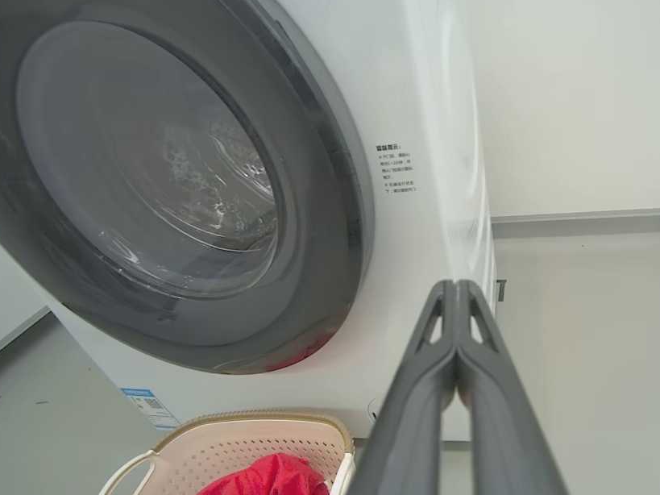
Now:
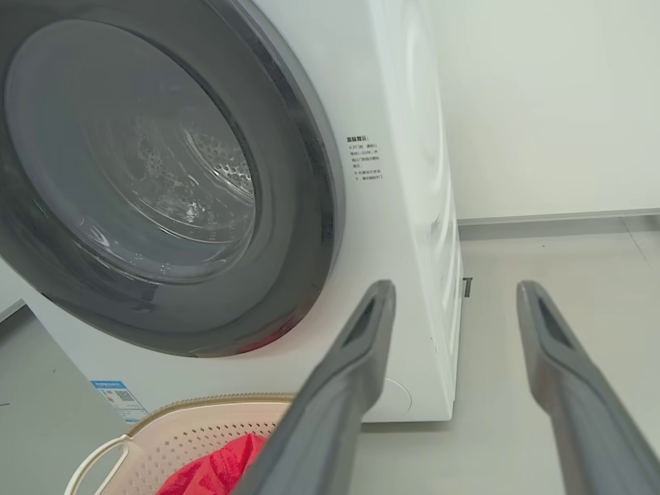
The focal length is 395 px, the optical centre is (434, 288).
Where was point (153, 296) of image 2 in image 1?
[175, 306]
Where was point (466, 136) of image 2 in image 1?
[500, 129]
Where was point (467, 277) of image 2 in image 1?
[501, 279]
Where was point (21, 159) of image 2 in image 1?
[39, 169]
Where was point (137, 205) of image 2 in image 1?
[159, 214]
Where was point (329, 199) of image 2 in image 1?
[356, 214]
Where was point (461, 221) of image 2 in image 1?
[494, 219]
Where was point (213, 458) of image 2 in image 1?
[238, 478]
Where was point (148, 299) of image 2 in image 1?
[170, 309]
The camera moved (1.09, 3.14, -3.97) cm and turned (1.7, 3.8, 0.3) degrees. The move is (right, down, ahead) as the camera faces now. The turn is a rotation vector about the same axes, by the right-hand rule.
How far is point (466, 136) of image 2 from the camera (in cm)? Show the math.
Same point in image 1: (500, 129)
Lens distortion: small
Corrected for the turn = (500, 129) rotated by (-1.7, -3.8, -0.3) degrees = (472, 144)
Disparity in y = 144 − 136 = 8 px, too small to triangulate
Estimated depth ≈ 91.6 cm
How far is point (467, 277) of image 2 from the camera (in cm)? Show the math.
Same point in image 1: (501, 279)
Lens distortion: small
Corrected for the turn = (501, 279) rotated by (-1.7, -3.8, -0.3) degrees = (474, 290)
Disparity in y = 290 − 277 = 13 px
Pixels from centre = 290 − 288 = 2 px
Depth = (focal length × move down − pixels from centre × move ahead) / disparity = (395 × 3.14 − 2 × (-3.97)) / 13 = (1240.3 − (-7.94)) / 13 = 1248.24 / 13 = 96.0 cm
